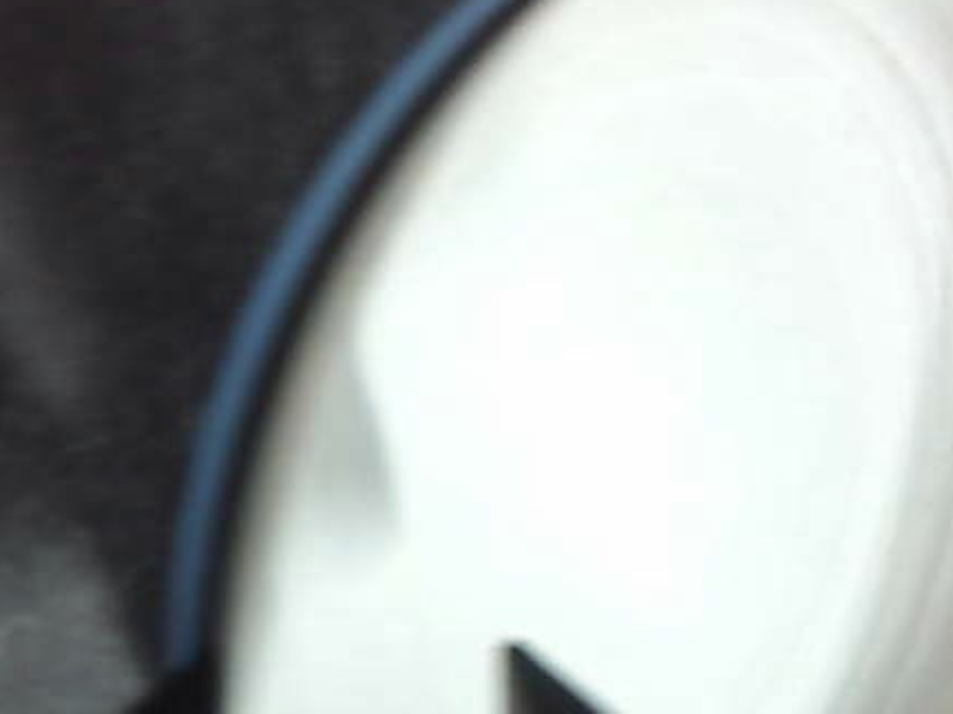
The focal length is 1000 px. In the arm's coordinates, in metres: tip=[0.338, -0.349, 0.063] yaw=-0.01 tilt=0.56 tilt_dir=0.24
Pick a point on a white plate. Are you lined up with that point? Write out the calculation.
White plate: pixel (684, 412)
Spot straight below the gripper: (297, 617)
Gap right in the image ≈ 0.074 m
Gap up in the image ≈ 0.022 m
Image right, in the arm's axes = (cos(yaw), sin(yaw)) = (cos(-0.01), sin(-0.01)) = (1.000, -0.010)
Image up, in the arm's axes = (-sin(yaw), cos(yaw)) = (0.010, 1.000)
Move = gap right * image right + gap up * image up = 0.074 * (1.000, -0.010) + 0.022 * (0.010, 1.000) = (0.074, 0.021) m
Goal = tip + move = (0.338, -0.349) + (0.074, 0.021) = (0.412, -0.328) m
Length of the move = sqrt(0.074^2 + 0.021^2) = 0.077 m
Lined up (within 0.02 m)? 0.077 >= 0.02, so no
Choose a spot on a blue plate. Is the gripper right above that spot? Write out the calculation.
Blue plate: pixel (284, 323)
Spot straight below the gripper: (297, 617)
Gap right in the image ≈ 0.002 m
Gap up in the image ≈ 0.041 m
Image right, in the arm's axes = (cos(yaw), sin(yaw)) = (cos(-0.01), sin(-0.01)) = (1.000, -0.010)
Image up, in the arm's axes = (-sin(yaw), cos(yaw)) = (0.010, 1.000)
Move = gap right * image right + gap up * image up = 0.002 * (1.000, -0.010) + 0.041 * (0.010, 1.000) = (0.002, 0.041) m
Goal = tip + move = (0.338, -0.349) + (0.002, 0.041) = (0.340, -0.308) m
Length of the move = sqrt(0.002^2 + 0.041^2) = 0.041 m
Lined up (within 0.02 m)? 0.041 >= 0.02, so no
